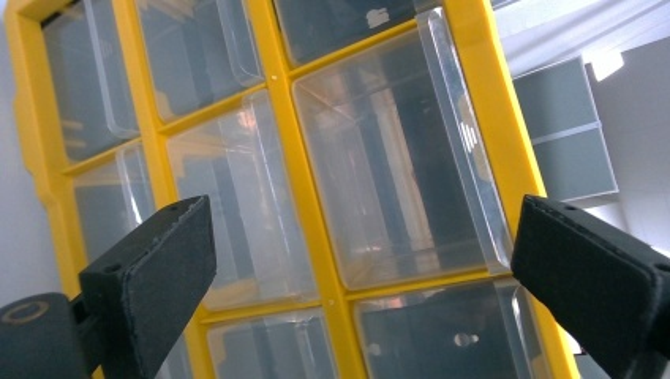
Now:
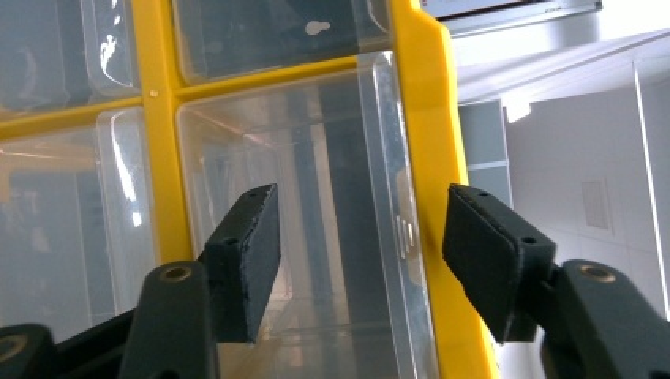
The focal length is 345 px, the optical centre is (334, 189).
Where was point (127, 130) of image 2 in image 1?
[261, 107]
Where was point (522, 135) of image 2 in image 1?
[615, 92]
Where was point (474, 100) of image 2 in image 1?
[550, 62]
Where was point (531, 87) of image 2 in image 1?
[618, 35]
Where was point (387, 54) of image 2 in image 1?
[438, 10]
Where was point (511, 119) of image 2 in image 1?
[599, 76]
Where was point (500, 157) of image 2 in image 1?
[589, 119]
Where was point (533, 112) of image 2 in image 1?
[626, 64]
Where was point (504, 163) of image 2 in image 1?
[596, 125]
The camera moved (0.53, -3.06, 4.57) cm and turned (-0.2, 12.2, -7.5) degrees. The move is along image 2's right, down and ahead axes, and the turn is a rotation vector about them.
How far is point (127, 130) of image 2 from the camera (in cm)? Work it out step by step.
Match in image 1: (261, 107)
Lens distortion: small
With the camera's turn undone = (261, 107) rotated by (0.2, -12.2, 7.5) degrees = (192, 86)
Disparity in x = 192 - 127 = 65 px
Pixels from centre = 192 - 334 = -142 px
Depth = (focal length * move right - pixels from centre * move ahead) / disparity = (345 * 0.53 - (-142) * 4.57) / 65 = (182.85 - (-648.94)) / 65 = 831.79 / 65 = 12.8 cm
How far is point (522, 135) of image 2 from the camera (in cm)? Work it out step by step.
Match in image 1: (615, 92)
Lens distortion: small
With the camera's turn undone = (615, 92) rotated by (0.2, -12.2, 7.5) degrees = (518, 132)
Disparity in x = 518 - 522 = -4 px, too small to triangulate
Depth by eye ≈ 211.0 cm
